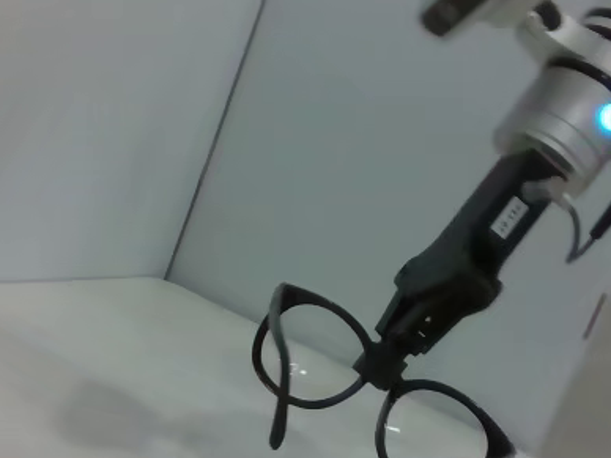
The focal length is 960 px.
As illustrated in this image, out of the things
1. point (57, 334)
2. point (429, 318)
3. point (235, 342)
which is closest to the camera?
point (429, 318)

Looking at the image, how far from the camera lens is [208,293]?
945mm

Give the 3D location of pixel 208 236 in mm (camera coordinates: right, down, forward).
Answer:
(-96, 8, 946)

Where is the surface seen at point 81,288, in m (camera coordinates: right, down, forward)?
(-0.188, 0.050, 0.796)

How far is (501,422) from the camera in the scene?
0.861 meters

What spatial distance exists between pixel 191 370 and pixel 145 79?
24.8cm

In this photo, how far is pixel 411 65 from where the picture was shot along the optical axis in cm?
87.9

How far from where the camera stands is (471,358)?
867mm

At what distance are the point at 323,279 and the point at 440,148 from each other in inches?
6.37

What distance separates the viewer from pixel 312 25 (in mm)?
909

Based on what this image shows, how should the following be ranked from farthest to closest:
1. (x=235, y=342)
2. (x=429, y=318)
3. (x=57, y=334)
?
1. (x=235, y=342)
2. (x=57, y=334)
3. (x=429, y=318)

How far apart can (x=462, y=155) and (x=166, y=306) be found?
11.70 inches

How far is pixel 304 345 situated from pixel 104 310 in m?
0.222

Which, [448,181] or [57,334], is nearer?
[57,334]

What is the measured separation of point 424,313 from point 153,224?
42.6cm

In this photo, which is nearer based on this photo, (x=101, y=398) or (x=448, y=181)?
(x=101, y=398)

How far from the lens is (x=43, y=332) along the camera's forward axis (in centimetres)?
65.5

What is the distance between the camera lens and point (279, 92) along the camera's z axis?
92.1 cm

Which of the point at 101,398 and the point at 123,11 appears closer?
the point at 101,398

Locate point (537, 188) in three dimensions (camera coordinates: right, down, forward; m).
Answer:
(0.125, -0.022, 0.526)

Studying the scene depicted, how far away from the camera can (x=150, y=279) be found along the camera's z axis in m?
0.929

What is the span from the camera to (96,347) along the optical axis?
2.202 ft

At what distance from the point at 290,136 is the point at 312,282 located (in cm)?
14.1
